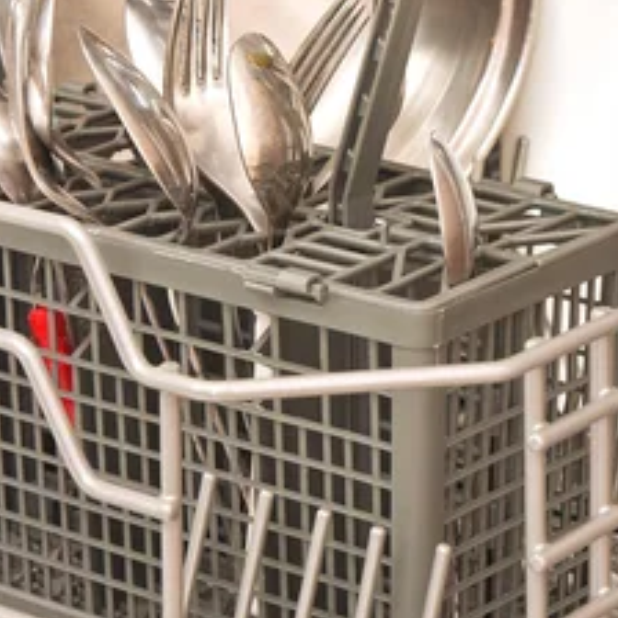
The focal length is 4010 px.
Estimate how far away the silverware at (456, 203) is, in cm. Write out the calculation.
Edges: (438, 138), (457, 284)
Real span across the line of sight ≈ 4.1 cm
Span in the image = √((457 − 438)² + (284 − 138)²) = 147 px
Depth = focal length × real span ÷ span in the image = 4010 × 4.1 ÷ 147 = 111.8 cm
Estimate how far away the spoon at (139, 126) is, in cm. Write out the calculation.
Edges: (83, 29), (193, 217)
Real span across the line of sight ≈ 6.3 cm
Span in the image = √((193 − 83)² + (217 − 29)²) = 218 px
Depth = focal length × real span ÷ span in the image = 4010 × 6.3 ÷ 218 = 115.9 cm
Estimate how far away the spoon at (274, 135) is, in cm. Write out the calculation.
Edges: (243, 35), (284, 229)
Real span across the line of sight ≈ 5.8 cm
Span in the image = √((284 − 243)² + (229 − 35)²) = 198 px
Depth = focal length × real span ÷ span in the image = 4010 × 5.8 ÷ 198 = 117.5 cm
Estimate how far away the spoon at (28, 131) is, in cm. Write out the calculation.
Edges: (18, 9), (79, 220)
Real span across the line of sight ≈ 6.5 cm
Span in the image = √((79 − 18)² + (220 − 9)²) = 220 px
Depth = focal length × real span ÷ span in the image = 4010 × 6.5 ÷ 220 = 118.5 cm
